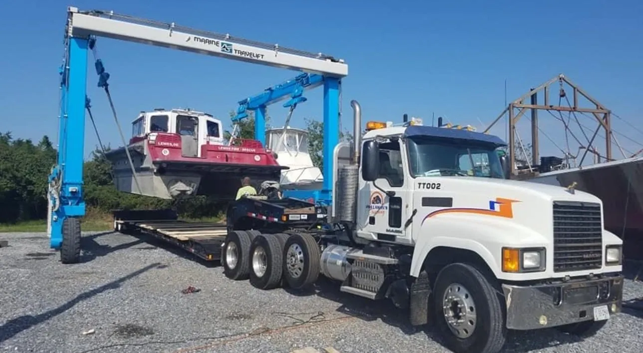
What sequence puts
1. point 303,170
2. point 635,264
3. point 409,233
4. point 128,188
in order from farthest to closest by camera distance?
1. point 303,170
2. point 128,188
3. point 635,264
4. point 409,233

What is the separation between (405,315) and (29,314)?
4910 mm

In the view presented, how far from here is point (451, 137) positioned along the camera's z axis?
259 inches

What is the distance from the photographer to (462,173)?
6527 millimetres

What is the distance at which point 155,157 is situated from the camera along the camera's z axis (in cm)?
1174

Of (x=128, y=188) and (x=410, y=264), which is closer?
(x=410, y=264)

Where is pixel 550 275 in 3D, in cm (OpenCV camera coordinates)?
(225, 97, 522)

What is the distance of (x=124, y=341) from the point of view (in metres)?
5.77

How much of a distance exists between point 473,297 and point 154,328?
3.68m

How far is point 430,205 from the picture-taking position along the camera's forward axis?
20.3 feet

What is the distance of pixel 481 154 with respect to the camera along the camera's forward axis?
6828 millimetres

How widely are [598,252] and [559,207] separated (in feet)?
2.64

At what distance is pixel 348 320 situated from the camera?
684cm

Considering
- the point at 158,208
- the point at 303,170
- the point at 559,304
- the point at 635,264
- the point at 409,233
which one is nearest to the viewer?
the point at 559,304

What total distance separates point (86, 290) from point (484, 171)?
6.28 metres

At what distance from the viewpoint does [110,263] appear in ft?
36.8

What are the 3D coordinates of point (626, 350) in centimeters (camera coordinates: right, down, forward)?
(332, 190, 580)

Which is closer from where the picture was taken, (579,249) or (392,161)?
(579,249)

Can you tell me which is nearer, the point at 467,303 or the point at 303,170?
the point at 467,303

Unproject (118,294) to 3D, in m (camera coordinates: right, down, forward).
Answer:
(-3.09, 1.80, 8.10)

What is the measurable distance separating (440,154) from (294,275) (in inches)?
125

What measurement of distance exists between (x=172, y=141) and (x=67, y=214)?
2690mm

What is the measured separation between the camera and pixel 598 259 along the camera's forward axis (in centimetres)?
566
